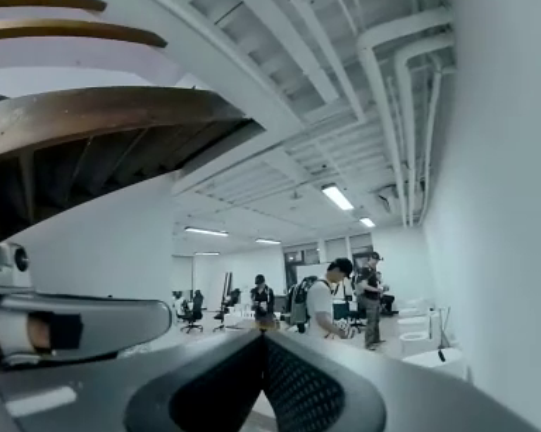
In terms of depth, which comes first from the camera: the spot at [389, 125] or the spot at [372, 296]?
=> The spot at [389, 125]
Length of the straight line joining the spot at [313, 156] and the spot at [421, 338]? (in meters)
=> 2.69 m
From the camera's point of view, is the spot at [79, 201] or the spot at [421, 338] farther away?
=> The spot at [421, 338]
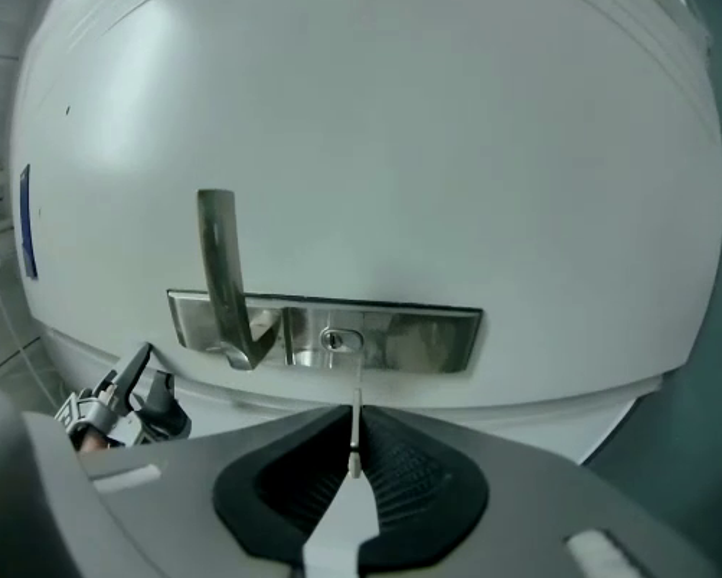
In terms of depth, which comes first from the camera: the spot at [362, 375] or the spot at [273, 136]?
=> The spot at [273, 136]
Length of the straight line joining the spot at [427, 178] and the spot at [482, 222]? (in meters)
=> 0.06 m
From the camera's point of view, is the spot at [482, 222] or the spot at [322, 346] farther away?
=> The spot at [322, 346]
